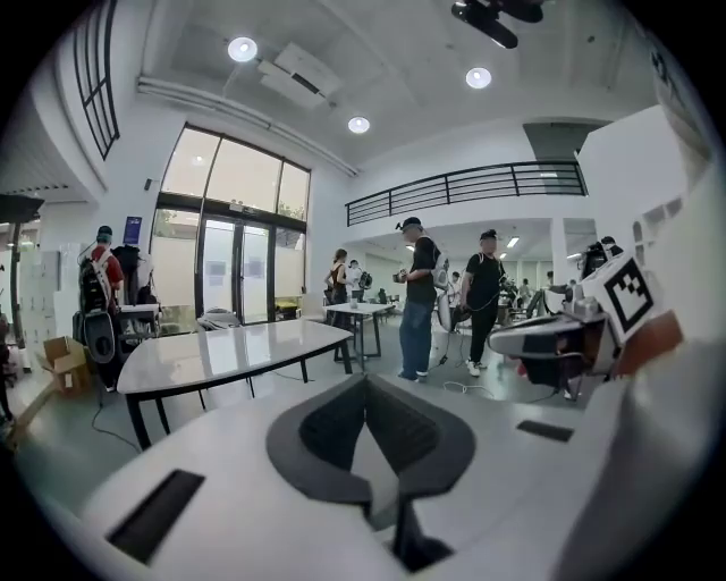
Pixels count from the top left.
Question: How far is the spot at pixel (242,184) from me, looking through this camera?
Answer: The spot at pixel (242,184) sits 3.09 m from the camera.

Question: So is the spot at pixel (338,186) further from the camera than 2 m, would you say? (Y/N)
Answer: Y

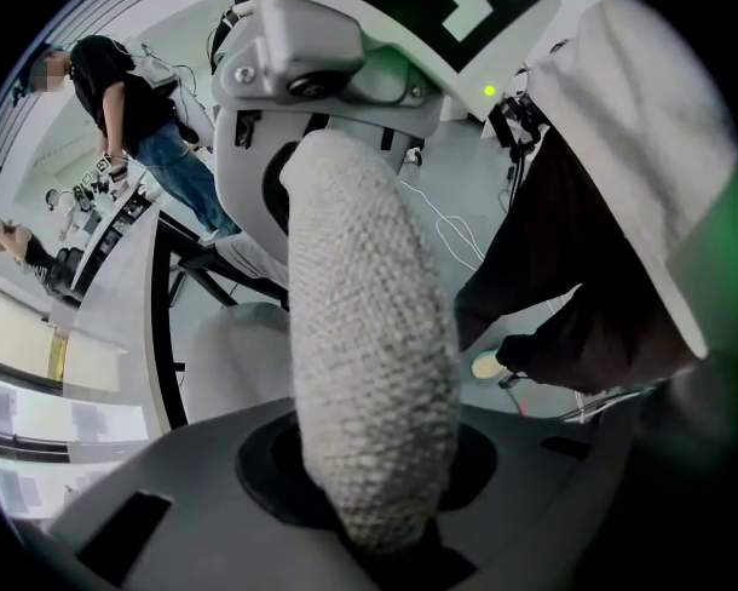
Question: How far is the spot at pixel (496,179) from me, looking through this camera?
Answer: The spot at pixel (496,179) sits 1.26 m from the camera.

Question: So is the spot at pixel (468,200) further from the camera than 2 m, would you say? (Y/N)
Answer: N

